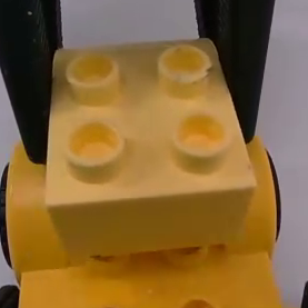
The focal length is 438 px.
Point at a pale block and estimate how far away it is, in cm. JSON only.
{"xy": [147, 200], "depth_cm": 6.9}
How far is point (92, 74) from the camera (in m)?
0.083
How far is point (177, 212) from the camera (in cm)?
7.2
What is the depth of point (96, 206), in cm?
6.9
